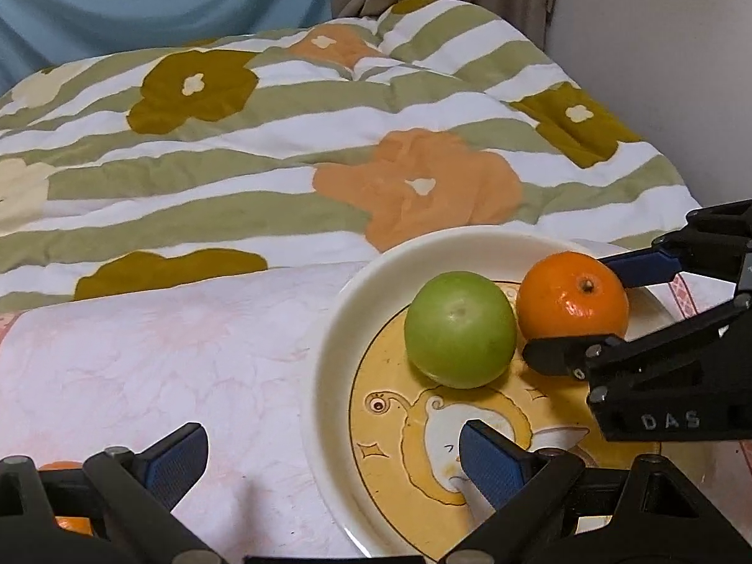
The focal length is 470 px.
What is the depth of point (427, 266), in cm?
23.9
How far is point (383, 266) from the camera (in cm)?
22.7
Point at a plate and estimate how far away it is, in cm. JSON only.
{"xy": [380, 429], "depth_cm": 20.6}
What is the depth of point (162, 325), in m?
0.254
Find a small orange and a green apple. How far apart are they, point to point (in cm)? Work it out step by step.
Small orange: pixel (570, 294), depth ~ 19.4 cm
Green apple: pixel (459, 331), depth ~ 18.9 cm
Gap in the image plane ~ 5.9 cm
Depth gap = 19.4 - 18.9 = 0.5 cm
Straight-line distance = sqrt(gap in the image plane**2 + depth gap**2) = sqrt(5.9**2 + 0.5**2) = 5.9 cm
